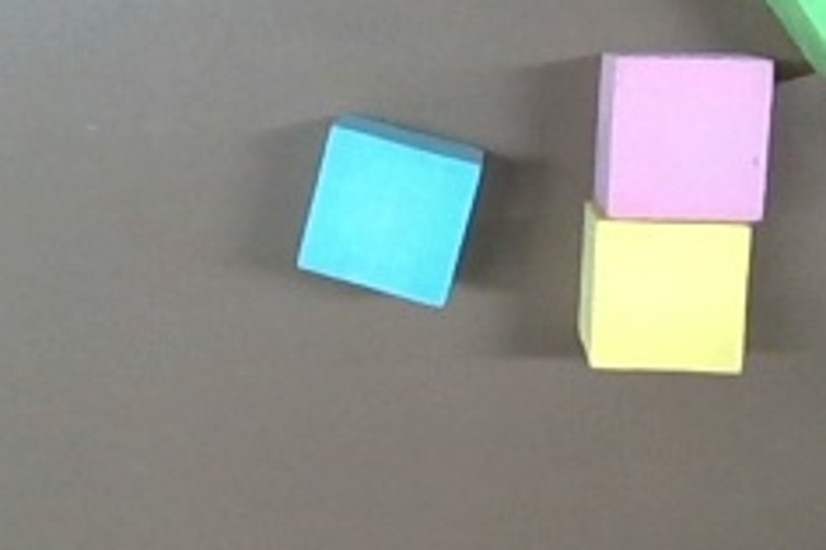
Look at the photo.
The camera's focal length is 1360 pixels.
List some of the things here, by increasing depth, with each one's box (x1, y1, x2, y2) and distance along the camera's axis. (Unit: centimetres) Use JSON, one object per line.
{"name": "purple cube", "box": [595, 53, 774, 224], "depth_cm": 52.0}
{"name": "yellow cube", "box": [578, 203, 752, 375], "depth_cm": 52.9}
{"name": "blue cube", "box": [298, 116, 483, 308], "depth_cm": 53.4}

